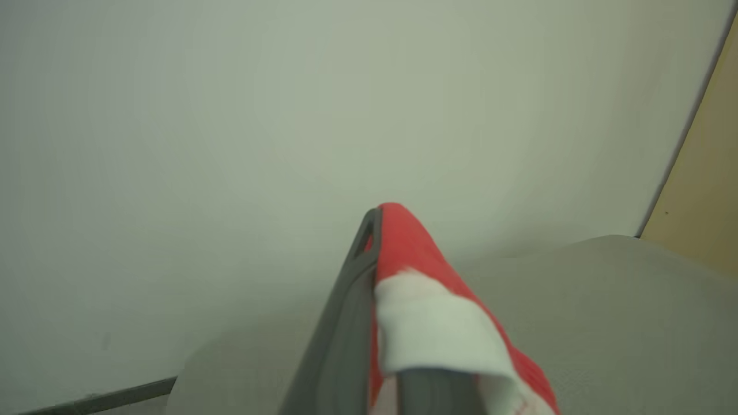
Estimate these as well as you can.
**Question:** At what distance from the camera does the point at (295, 117) appear in mm? Number only.
**Answer:** 480

**Question:** I'd like the distance from the camera to the point at (466, 211). Measure in mm. Number only.
**Answer:** 695

**Question:** Which is closest to the camera between the point at (507, 142) and the point at (123, 169)?
**Answer:** point at (123, 169)

**Question:** Say whether the point at (97, 252) sits closer to the lens than the point at (66, 170) does.
**Answer:** no

**Question:** What's the camera depth reading for the point at (223, 118) in mm? Number only.
**Answer:** 447

